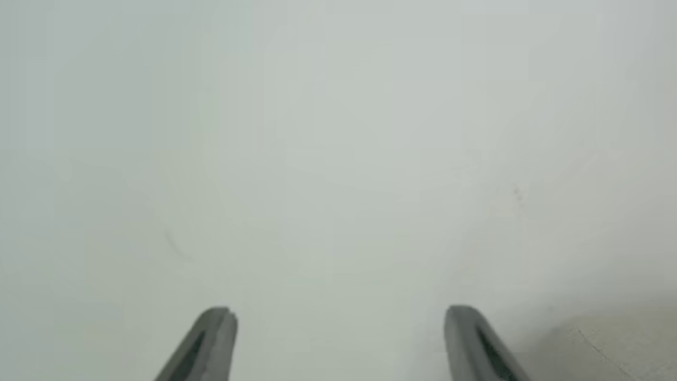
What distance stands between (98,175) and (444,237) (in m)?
0.407

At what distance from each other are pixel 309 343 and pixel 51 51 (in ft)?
1.388

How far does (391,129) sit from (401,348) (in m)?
0.313

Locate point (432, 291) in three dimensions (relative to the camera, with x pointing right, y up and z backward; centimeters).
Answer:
(12.7, -13.5, -68.5)

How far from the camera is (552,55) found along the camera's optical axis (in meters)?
0.619

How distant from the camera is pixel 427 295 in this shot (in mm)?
685

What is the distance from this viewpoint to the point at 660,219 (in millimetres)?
787

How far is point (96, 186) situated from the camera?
48.9 centimetres

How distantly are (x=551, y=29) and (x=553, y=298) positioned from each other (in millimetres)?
392

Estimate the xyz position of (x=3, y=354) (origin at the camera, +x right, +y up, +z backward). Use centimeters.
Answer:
(-35.2, -16.9, -50.6)

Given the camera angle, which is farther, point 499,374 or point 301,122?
point 301,122

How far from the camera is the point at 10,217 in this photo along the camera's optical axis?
0.469 metres

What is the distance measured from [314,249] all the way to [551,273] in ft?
1.241

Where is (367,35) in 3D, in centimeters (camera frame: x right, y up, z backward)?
(2.7, 14.9, -53.6)

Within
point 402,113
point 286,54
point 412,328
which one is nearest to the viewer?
point 286,54

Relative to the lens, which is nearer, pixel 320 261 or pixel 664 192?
pixel 320 261

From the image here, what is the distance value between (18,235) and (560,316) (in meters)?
0.746

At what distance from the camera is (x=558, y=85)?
635mm

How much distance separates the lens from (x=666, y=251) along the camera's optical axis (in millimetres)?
822

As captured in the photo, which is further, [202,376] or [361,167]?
[361,167]

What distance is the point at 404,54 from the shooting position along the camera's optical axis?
1.826 ft

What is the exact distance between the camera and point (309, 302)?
0.622 m

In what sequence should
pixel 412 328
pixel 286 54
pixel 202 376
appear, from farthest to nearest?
pixel 412 328, pixel 286 54, pixel 202 376
